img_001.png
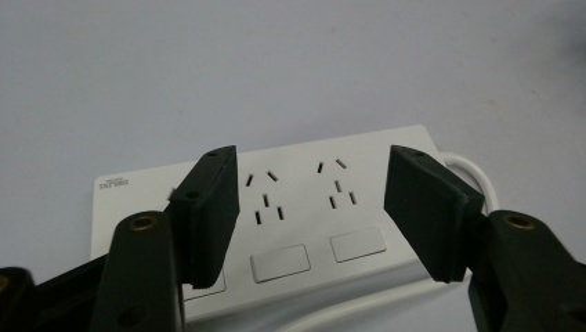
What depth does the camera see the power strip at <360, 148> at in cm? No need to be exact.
20

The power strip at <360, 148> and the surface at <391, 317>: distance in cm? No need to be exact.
10

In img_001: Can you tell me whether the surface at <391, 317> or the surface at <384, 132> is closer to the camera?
surface at <391, 317>

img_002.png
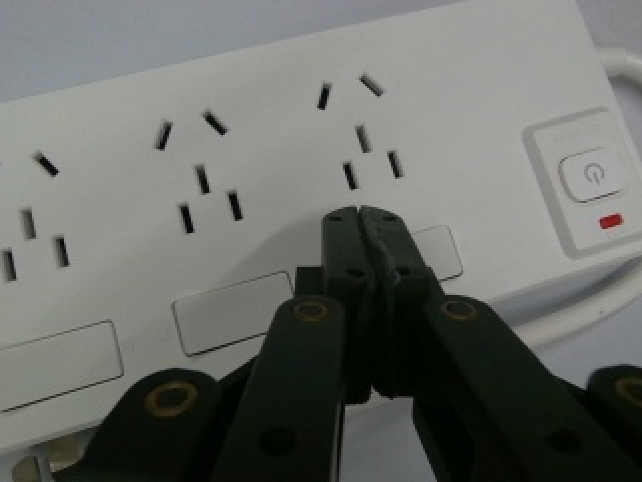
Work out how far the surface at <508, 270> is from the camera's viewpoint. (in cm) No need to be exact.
11

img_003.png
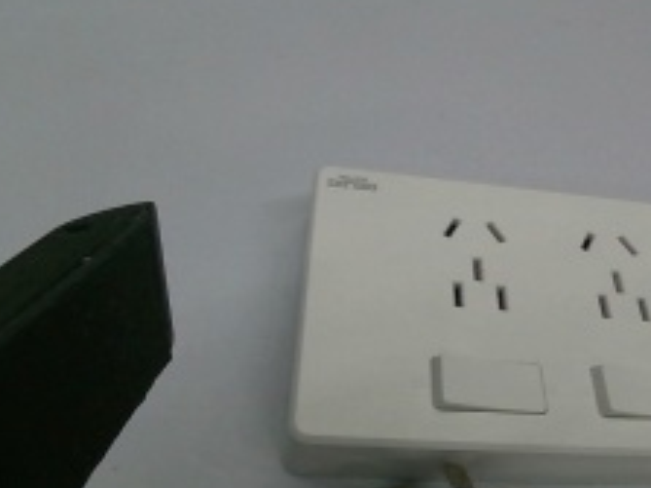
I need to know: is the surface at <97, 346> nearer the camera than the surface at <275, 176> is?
yes

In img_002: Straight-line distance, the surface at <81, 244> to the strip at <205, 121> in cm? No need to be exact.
4

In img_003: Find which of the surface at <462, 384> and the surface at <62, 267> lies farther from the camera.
surface at <462, 384>

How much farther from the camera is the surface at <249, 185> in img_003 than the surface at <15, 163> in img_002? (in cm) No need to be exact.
12

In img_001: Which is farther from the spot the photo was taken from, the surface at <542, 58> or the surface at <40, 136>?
surface at <542, 58>

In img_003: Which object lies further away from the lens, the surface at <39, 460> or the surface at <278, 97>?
surface at <278, 97>

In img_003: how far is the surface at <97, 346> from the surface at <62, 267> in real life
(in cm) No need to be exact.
1

